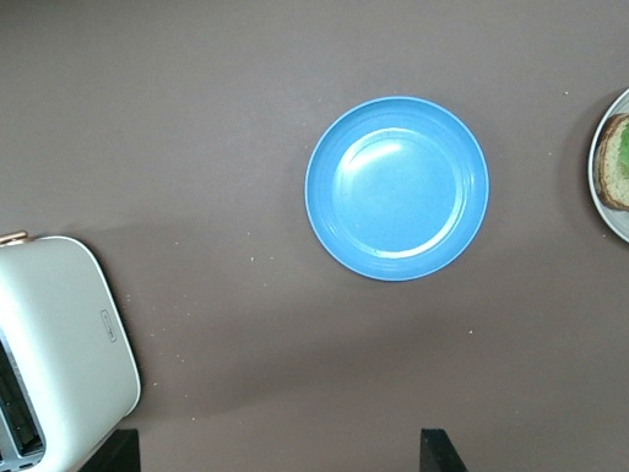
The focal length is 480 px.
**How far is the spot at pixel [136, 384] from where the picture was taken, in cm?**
around 55.3 cm

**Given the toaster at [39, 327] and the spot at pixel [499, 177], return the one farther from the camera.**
the spot at pixel [499, 177]

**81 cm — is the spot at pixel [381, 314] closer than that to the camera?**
yep

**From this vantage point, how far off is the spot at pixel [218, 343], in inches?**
around 22.3 in

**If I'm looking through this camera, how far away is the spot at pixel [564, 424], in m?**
around 0.558 m

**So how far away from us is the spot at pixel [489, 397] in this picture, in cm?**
around 55.9 cm

